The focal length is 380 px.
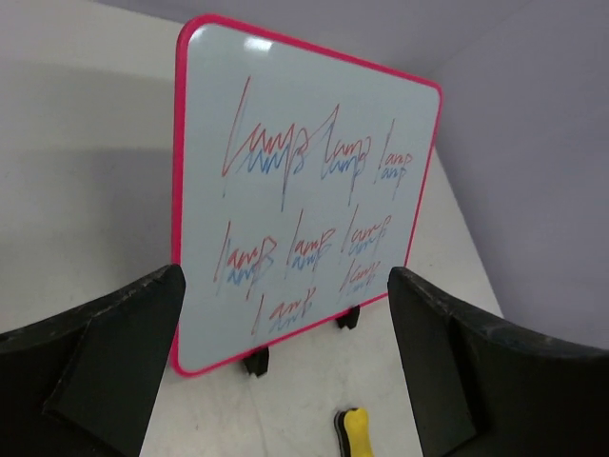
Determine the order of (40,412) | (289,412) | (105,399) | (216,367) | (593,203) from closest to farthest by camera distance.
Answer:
(40,412) < (105,399) < (216,367) < (289,412) < (593,203)

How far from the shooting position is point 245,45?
0.850 feet

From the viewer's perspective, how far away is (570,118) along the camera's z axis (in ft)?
2.231

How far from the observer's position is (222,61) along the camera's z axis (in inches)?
9.88

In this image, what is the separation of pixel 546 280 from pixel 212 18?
792 millimetres

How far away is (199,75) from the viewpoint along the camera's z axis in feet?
0.799

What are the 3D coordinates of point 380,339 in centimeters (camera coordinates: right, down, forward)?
(11.5, 14.9, 51.9)

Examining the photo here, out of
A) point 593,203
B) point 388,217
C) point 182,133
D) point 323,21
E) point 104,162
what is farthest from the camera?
point 593,203

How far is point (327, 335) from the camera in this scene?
0.464m

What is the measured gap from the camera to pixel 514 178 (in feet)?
2.495

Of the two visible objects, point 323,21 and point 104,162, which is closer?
point 104,162

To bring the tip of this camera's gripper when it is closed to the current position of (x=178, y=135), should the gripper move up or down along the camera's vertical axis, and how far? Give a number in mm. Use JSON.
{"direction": "up", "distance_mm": 80}

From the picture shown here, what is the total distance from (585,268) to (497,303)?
16.9 centimetres

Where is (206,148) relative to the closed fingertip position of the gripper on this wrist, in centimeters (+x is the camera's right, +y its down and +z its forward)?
(-5.9, -7.6, 11.3)

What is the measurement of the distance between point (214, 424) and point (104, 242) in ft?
0.643

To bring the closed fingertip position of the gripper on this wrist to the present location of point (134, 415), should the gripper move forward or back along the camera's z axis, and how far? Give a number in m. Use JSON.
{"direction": "back", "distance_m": 0.043}

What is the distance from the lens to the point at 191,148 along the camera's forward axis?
0.255 metres

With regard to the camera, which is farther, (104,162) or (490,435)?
(104,162)

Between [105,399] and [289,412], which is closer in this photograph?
[105,399]

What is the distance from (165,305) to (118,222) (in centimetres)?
25.5

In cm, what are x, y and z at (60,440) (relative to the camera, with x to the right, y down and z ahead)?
(-4.9, 4.3, 7.7)

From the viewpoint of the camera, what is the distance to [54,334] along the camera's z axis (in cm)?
7.9

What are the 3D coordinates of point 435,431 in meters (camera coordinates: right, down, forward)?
(0.037, 0.053, 0.099)

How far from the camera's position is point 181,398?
0.334 meters

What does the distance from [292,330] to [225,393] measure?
8.9 cm

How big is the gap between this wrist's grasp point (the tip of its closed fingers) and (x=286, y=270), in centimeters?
21.1

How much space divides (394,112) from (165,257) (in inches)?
11.10
